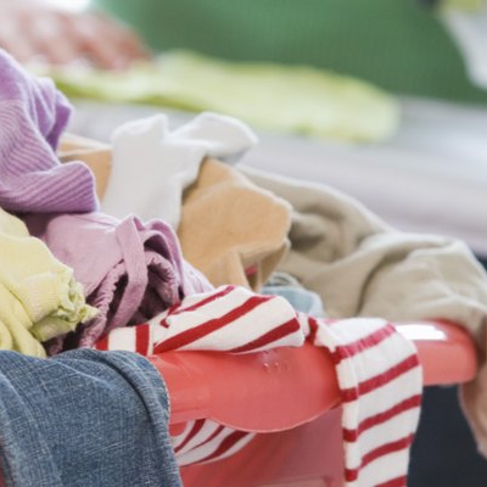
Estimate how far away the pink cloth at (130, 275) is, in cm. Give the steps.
Opposite edges: (24, 218), (212, 288)
True size ≈ 11.9 cm
Size in the image = √((212 − 24)² + (288 − 218)²) = 201 px
Focal length ≈ 2590 px
Distance from the camera = focal length × true size / size in the image = 2590 × 11.9 / 201 = 153.3 cm
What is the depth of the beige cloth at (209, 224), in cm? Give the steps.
Opposite edges: (68, 135), (276, 269)
True size ≈ 16.3 cm
Size in the image = √((276 − 68)² + (269 − 135)²) = 247 px
Distance from the camera = focal length × true size / size in the image = 2590 × 16.3 / 247 = 170.9 cm
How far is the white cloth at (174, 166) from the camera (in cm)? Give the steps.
Opposite edges: (110, 141), (257, 141)
True size ≈ 9.9 cm
Size in the image = 257 − 110 = 147 px
Distance from the camera = focal length × true size / size in the image = 2590 × 9.9 / 147 = 174.4 cm
